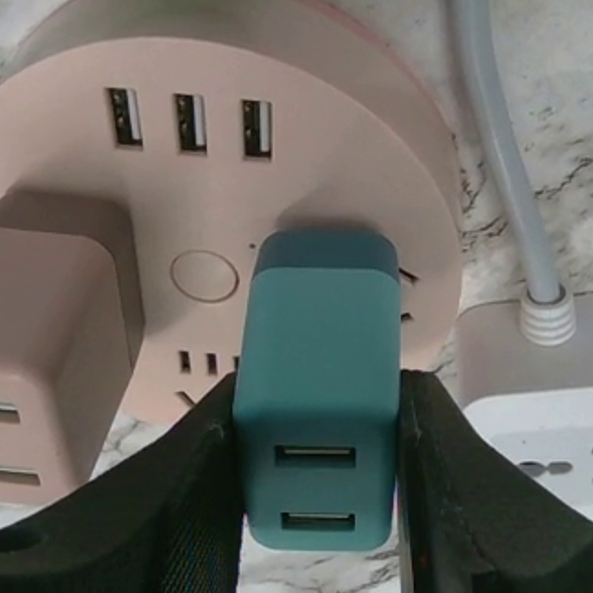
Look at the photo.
<question>If this photo were mirrored left-to-right, would the pink charger plug @ (21,345) appear on the left or right of the round pink power strip?</question>
<answer>right</answer>
<question>Tapping the round pink power strip on its left edge sends it which way, away from the centre or toward the centre of the image?</question>
<answer>toward the centre</answer>
<question>Working rightmost-first in the camera view, which should be grasped before the other, the pink charger plug @ (21,345) or the white adapter cube @ (555,399)?</question>
<answer>the white adapter cube</answer>
<question>Suppose the photo is turned upside down. Does the pink charger plug @ (21,345) end up nearer the top than the round pink power strip?</question>
<answer>yes</answer>
<question>Which side of the frame, right or left, would you cut away to lose the teal USB charger plug @ (319,372) while keeping the white adapter cube @ (555,399)?</question>
<answer>left</answer>
<question>Would a camera move just long enough to touch the white adapter cube @ (555,399) be too short to touch the teal USB charger plug @ (319,372)?</question>
<answer>no</answer>
